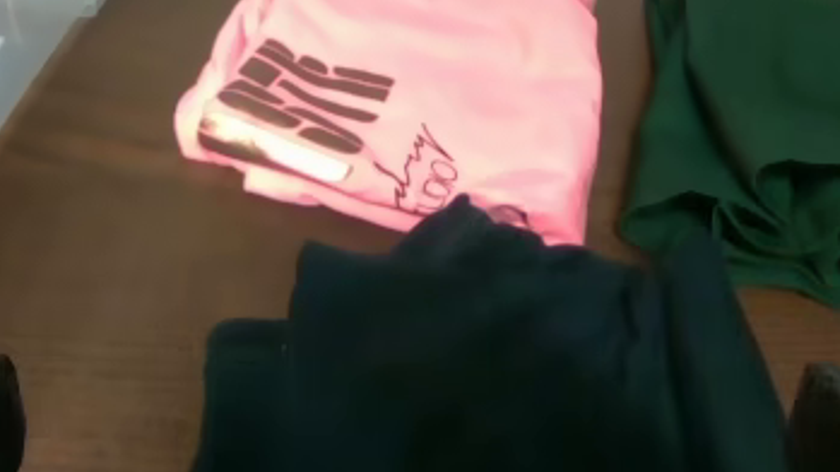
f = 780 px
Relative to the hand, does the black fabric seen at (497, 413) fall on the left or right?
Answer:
right
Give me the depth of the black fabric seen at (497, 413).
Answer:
approx. 24.2 cm
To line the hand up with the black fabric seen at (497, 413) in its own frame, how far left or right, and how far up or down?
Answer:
right by 2.9 cm; down by 10.7 cm
